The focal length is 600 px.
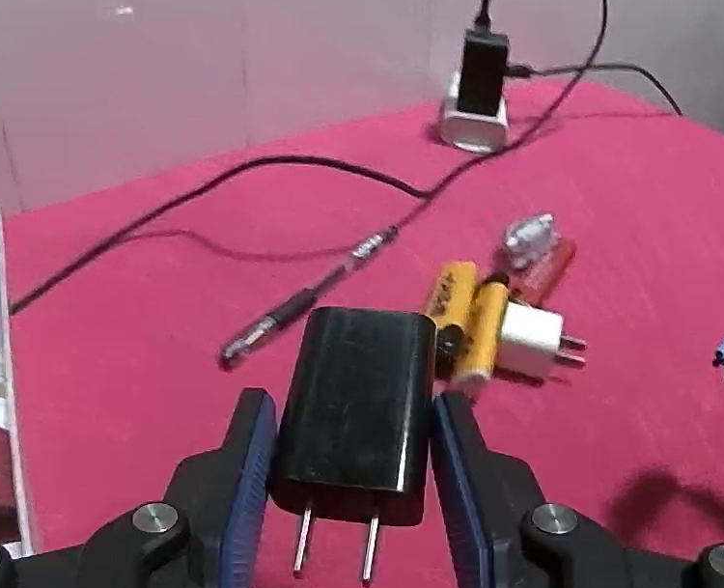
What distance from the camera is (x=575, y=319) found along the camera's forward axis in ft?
1.046

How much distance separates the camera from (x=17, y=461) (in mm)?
177

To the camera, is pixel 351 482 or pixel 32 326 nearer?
pixel 351 482

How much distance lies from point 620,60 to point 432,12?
388 millimetres

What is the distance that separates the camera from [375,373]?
12.2cm

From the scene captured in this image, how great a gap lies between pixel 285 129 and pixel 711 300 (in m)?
0.367

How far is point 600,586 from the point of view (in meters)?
0.066

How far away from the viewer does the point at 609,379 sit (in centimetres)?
28.2

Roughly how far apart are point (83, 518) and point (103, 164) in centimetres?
29.6

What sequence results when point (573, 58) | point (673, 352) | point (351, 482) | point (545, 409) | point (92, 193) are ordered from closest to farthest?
point (351, 482)
point (545, 409)
point (673, 352)
point (92, 193)
point (573, 58)

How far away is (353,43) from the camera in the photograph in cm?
49.8

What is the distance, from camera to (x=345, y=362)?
0.123m

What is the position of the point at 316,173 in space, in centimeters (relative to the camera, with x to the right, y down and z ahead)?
(-3.5, -9.2, 45.0)

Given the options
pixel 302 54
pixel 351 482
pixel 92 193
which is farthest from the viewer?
pixel 302 54

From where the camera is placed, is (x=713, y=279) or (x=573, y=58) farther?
(x=573, y=58)

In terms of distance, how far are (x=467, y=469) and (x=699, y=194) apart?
0.462m

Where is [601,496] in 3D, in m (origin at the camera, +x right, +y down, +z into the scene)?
(0.101, 0.086, 0.227)

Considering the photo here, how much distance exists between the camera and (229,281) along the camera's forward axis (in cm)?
33.8

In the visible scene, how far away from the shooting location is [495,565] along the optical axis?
0.074 meters

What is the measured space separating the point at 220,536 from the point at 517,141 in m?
0.480

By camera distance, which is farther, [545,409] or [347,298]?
[347,298]

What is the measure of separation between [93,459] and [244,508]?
0.181 m

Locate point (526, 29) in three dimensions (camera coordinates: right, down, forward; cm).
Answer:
(18.9, -29.9, 61.5)
